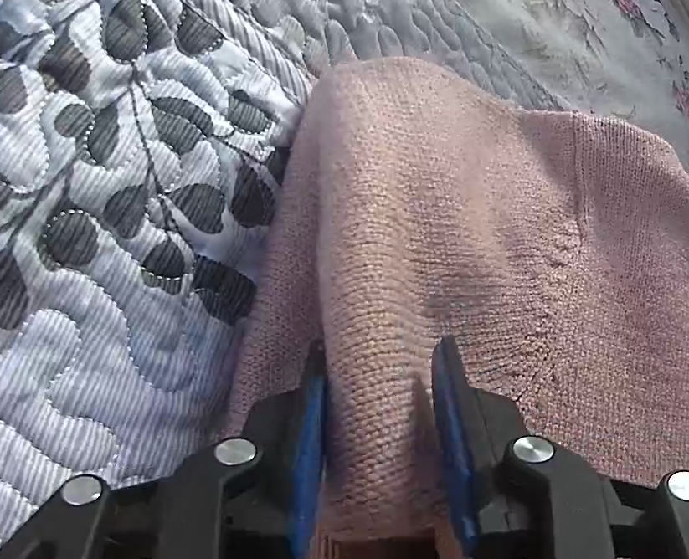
In this picture, how far from the camera is the pink knitted sweater at pixel (491, 222)?
0.168 m.
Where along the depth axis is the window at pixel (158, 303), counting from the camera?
Not in this picture.
camera to the point at (244, 223) distance pls
0.177 m.
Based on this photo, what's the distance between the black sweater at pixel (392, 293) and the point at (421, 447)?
Black sweater not visible.
